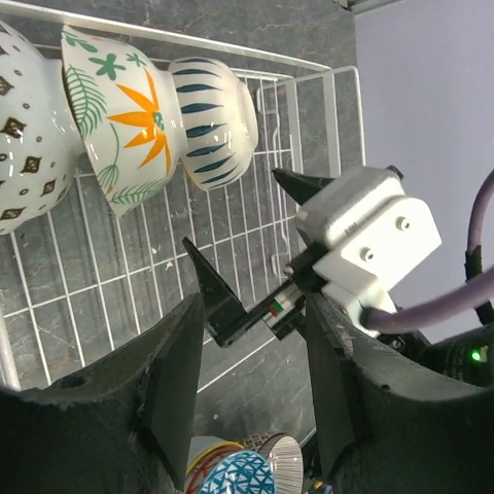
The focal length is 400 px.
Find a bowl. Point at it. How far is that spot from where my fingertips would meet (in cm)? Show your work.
Where the fingertips would meet: pixel (253, 298), depth: about 14.9 cm
Bowl: pixel (215, 100), depth: about 30.2 cm
Forward = object depth - fingertip depth = 30.2 - 14.9 = 15.3 cm
Right of the fingertips: about -3.1 cm
Down from the fingertips: about -12.9 cm
Distance = sqrt(forward^2 + right^2 + down^2) = sqrt(15.3^2 + (-3.1)^2 + (-12.9)^2) = 20.3 cm
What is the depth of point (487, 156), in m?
0.693
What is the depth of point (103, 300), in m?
0.364
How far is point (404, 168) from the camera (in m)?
0.779
